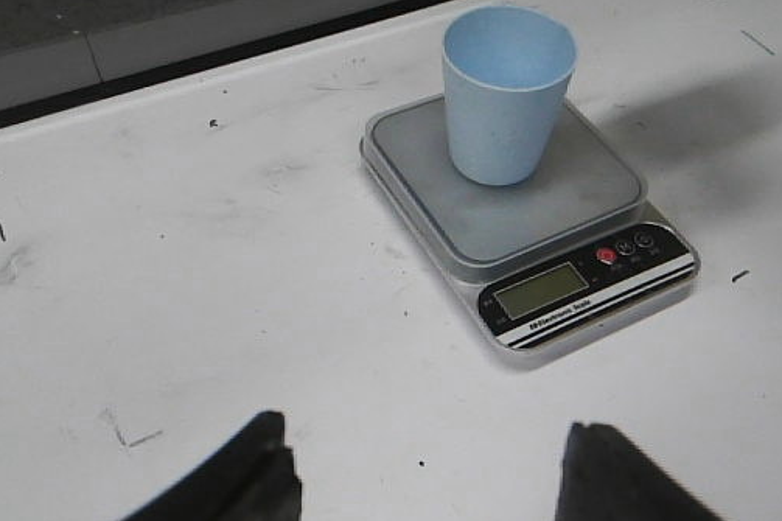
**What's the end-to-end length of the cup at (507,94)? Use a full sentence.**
Judging from the image, the cup at (507,94) is about 3.9 inches long.

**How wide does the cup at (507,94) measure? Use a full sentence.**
The physical width of the cup at (507,94) comes out to 2.6 inches.

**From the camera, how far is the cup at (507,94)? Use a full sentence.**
The distance between the lens and the cup at (507,94) is 15.6 inches.

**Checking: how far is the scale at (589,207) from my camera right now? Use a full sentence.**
The scale at (589,207) lies at roughly 18.3 inches from the camera.

